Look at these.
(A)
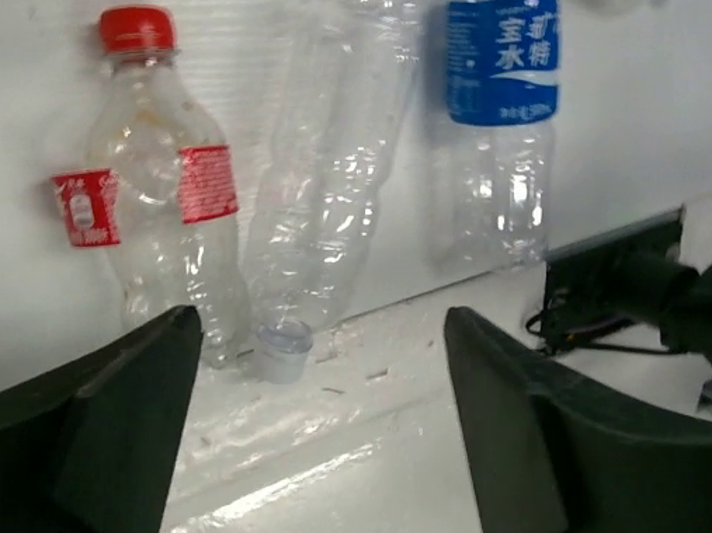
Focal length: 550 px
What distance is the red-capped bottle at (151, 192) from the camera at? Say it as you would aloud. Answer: Twenty-two centimetres
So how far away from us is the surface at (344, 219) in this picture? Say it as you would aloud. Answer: Twenty-seven centimetres
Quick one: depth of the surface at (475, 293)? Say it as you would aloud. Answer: Forty-three centimetres
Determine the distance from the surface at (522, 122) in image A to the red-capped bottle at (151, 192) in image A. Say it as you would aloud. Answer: Twenty centimetres
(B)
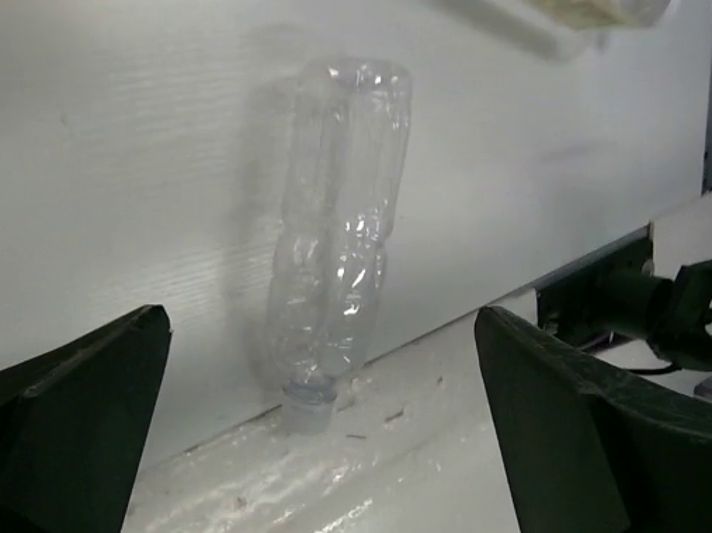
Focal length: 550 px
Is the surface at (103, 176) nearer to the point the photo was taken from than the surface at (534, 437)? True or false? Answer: False
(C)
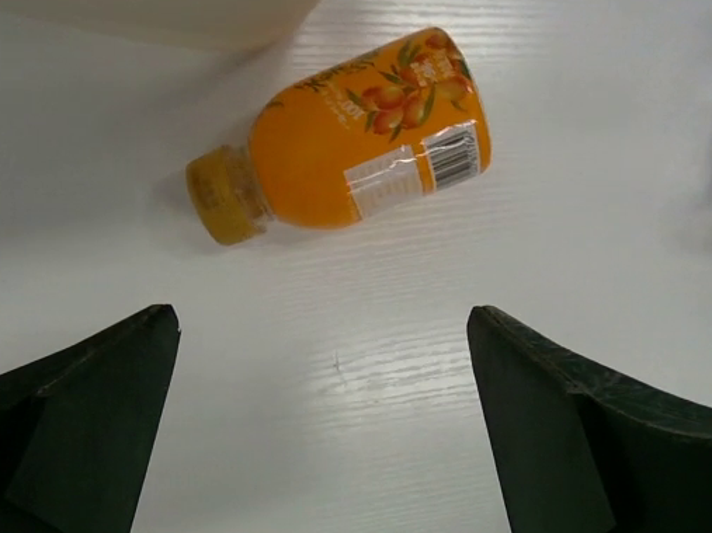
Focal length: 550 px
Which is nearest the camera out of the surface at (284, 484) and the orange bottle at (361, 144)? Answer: The orange bottle at (361, 144)
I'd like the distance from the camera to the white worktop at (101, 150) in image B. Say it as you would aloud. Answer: Twenty-five centimetres
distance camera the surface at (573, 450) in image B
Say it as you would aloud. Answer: Nine centimetres
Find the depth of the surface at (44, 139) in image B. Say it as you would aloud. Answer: Twenty-four centimetres
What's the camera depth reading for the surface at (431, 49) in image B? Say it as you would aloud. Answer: Thirty-six centimetres
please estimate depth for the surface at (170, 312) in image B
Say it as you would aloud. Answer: Twenty-nine centimetres
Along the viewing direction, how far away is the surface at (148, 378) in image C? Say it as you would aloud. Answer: Thirteen centimetres
